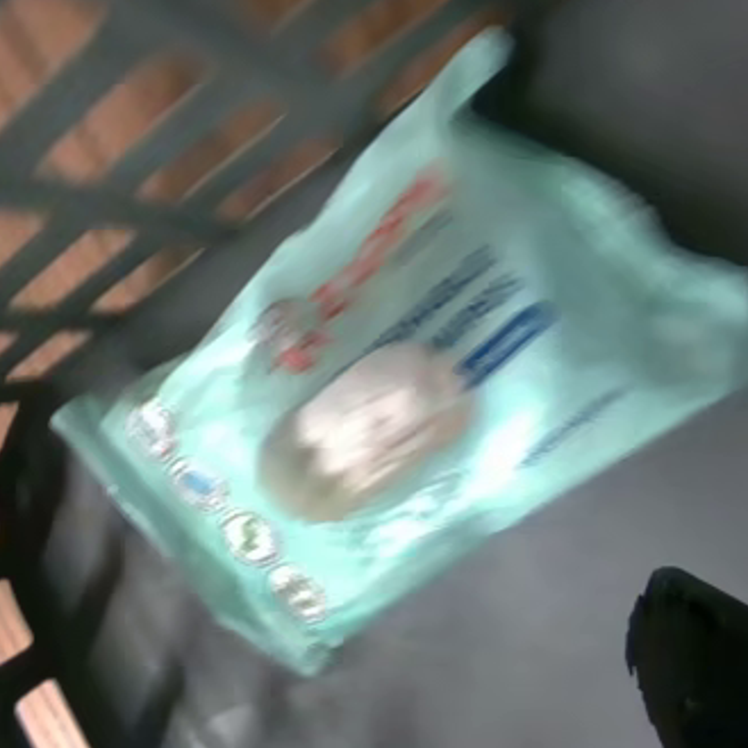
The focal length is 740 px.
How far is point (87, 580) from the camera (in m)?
0.200
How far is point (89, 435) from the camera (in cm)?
15.8
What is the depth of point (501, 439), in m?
0.128
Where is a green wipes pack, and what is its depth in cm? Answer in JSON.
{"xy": [476, 335], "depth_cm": 12.3}
